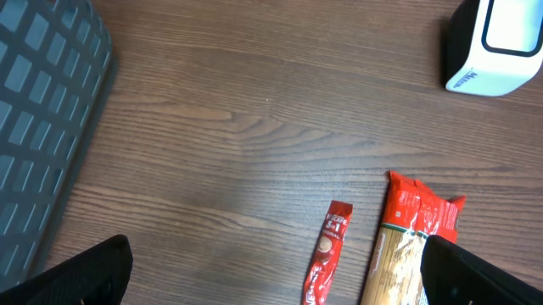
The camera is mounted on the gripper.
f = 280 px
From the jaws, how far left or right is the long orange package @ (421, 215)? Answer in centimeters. 16.8 cm right
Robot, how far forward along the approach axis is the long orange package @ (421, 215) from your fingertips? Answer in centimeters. 17.7 cm
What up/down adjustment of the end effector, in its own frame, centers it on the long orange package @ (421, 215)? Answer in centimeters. 12.7 cm down
